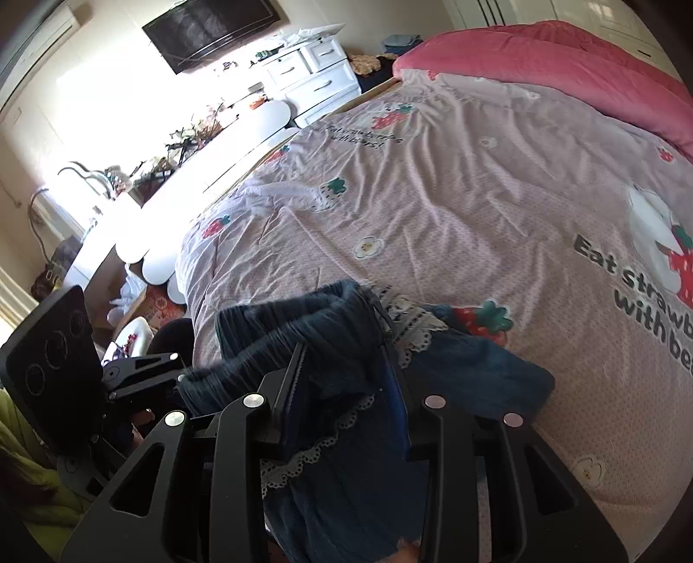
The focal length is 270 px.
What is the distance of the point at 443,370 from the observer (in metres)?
0.16

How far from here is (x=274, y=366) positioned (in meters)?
0.13

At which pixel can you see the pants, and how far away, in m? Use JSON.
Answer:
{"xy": [468, 368], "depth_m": 0.155}

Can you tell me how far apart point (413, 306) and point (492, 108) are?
1.469 ft

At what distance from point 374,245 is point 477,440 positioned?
0.25 meters

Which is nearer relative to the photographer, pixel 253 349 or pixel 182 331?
pixel 253 349

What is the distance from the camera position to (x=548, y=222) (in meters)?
0.21

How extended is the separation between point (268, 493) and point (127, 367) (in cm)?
14.8

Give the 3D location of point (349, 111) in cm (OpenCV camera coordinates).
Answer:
(1.4, -49.3, 63.8)

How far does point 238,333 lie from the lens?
0.14m

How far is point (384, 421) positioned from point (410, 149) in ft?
1.26

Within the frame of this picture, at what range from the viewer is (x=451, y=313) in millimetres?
207

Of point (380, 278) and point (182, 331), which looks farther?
point (182, 331)

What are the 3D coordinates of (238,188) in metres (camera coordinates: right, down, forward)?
(-0.249, -0.228, 0.565)

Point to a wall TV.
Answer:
[212, 30]

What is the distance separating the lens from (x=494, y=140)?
311 millimetres

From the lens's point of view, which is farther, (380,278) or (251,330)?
(380,278)

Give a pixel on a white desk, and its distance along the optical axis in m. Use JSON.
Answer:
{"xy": [208, 164], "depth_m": 1.132}

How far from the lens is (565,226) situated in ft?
0.63

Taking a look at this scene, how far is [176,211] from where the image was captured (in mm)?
1122
